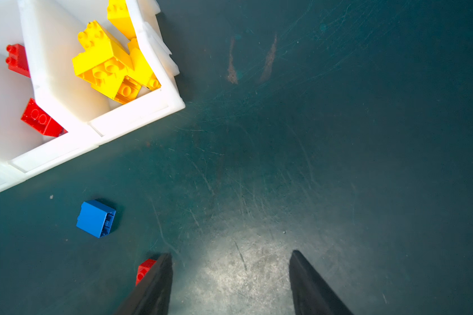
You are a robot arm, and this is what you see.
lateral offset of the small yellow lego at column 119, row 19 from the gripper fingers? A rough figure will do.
12cm to the left
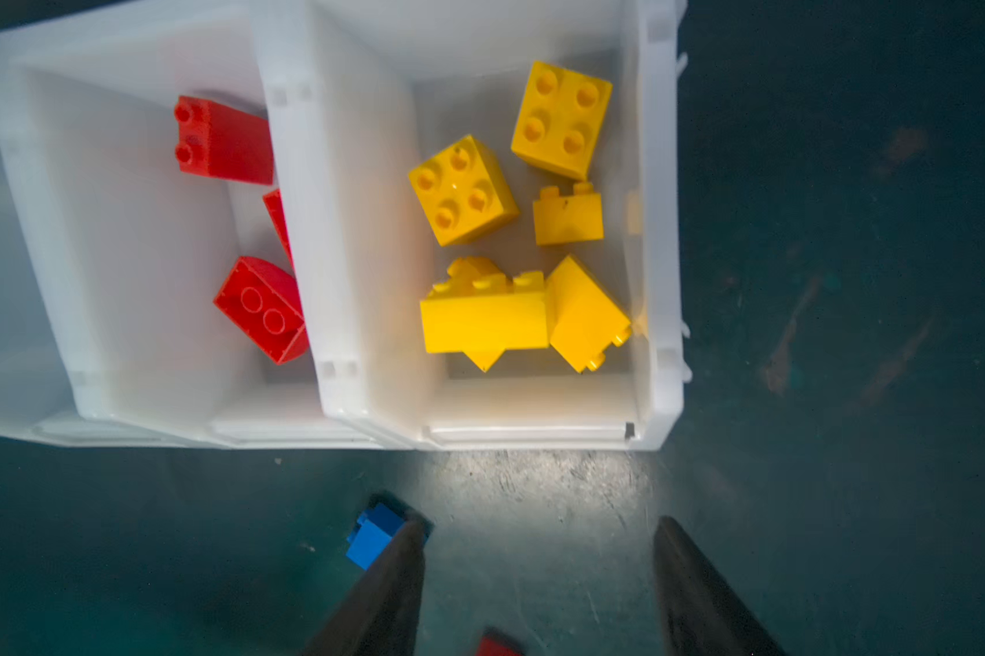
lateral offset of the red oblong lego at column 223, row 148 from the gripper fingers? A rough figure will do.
14cm to the left
